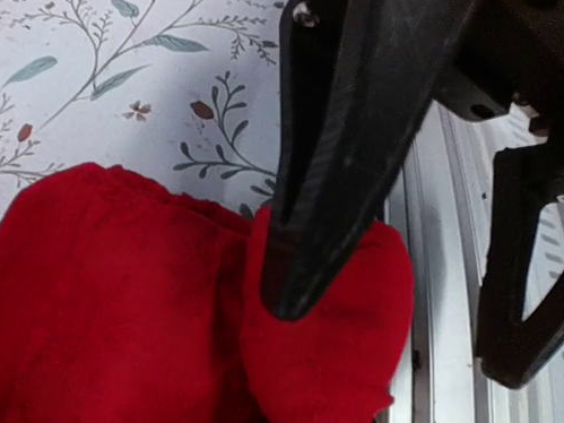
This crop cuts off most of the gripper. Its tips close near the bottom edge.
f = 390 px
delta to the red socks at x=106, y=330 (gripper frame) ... Left: 5.5 centimetres, up: 2.4 centimetres and forward: 0.4 centimetres
